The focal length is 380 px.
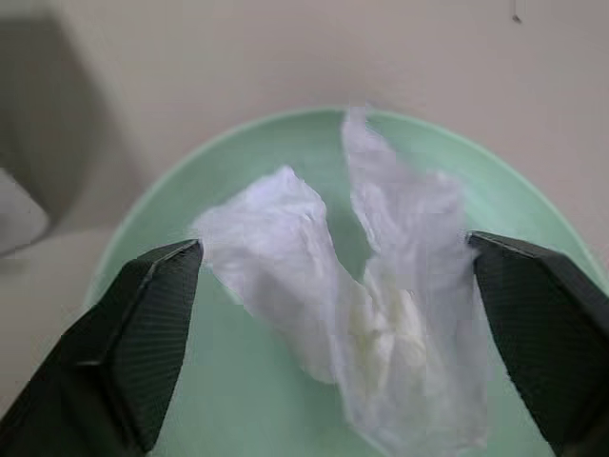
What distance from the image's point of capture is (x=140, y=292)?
0.219 feet

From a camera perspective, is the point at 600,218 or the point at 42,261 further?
the point at 600,218

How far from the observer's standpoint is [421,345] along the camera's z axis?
96 millimetres

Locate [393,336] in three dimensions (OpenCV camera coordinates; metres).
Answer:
(0.025, 0.028, 0.098)

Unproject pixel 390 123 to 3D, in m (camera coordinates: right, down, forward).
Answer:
(0.043, -0.050, 0.177)

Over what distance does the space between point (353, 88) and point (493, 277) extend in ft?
0.502

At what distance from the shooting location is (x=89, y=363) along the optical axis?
0.185ft

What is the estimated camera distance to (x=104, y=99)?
185 millimetres

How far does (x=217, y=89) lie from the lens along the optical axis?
0.197 m

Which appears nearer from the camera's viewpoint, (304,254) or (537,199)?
(304,254)

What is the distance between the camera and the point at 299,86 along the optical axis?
20.5 cm

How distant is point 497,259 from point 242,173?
0.105 metres

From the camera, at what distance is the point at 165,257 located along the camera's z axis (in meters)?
0.080

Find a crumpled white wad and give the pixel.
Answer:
(362,286)

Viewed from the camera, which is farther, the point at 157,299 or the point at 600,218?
the point at 600,218

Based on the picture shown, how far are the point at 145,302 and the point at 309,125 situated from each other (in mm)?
120

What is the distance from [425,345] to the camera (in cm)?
9.6

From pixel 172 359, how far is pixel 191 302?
0.017 metres
